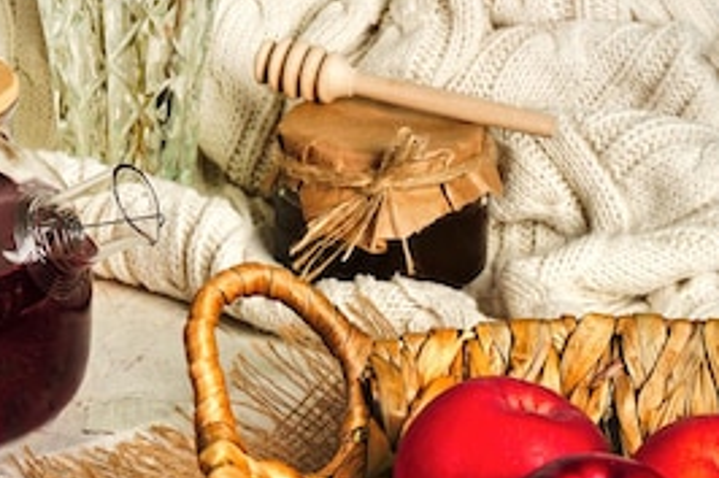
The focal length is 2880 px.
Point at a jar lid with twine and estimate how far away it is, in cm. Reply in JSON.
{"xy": [377, 174], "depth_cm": 124.9}
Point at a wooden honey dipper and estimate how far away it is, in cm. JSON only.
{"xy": [395, 93], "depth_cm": 129.4}
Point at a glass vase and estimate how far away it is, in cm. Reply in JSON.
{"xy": [128, 44], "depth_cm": 133.3}
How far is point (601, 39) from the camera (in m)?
1.353
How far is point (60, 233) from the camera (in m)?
1.152
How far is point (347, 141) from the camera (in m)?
1.263
